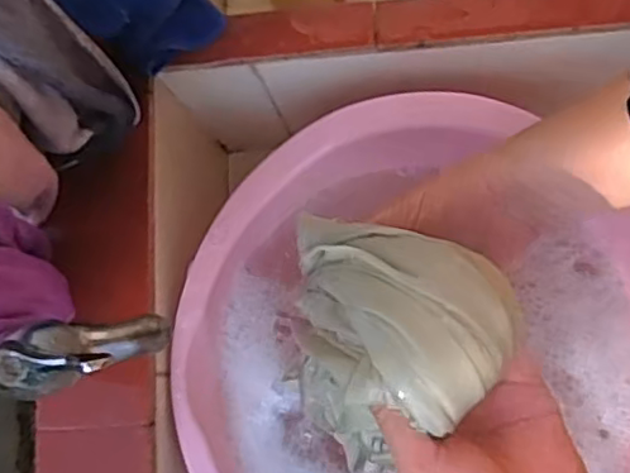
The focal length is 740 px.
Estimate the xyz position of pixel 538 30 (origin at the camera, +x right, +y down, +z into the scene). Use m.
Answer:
(0.150, -0.137, 0.495)

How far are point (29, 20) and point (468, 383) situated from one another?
274 millimetres

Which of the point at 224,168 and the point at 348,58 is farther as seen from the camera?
the point at 224,168

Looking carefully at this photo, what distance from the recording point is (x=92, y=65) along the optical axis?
17.85 inches

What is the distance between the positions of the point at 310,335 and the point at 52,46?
203 mm

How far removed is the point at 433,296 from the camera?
1.046 ft

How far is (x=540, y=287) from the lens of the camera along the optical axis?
52.5cm

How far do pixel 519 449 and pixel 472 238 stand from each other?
0.14 metres

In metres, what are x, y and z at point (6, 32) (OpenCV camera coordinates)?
(-0.143, -0.095, 0.353)

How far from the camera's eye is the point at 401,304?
0.32 meters

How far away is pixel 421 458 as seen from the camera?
31.2 centimetres

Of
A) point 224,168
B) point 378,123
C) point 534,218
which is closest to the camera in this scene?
point 534,218

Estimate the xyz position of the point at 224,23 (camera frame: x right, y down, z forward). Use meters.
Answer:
(-0.063, -0.149, 0.526)

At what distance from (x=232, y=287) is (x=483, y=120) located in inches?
8.57

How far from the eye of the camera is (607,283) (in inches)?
20.41

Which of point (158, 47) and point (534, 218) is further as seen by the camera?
point (158, 47)

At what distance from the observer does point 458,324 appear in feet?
1.02

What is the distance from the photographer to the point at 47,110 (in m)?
0.41

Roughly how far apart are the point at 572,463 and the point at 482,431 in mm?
41

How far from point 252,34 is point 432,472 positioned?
0.34 m

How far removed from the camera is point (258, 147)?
0.69 meters

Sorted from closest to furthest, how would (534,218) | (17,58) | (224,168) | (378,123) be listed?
(17,58) → (534,218) → (378,123) → (224,168)
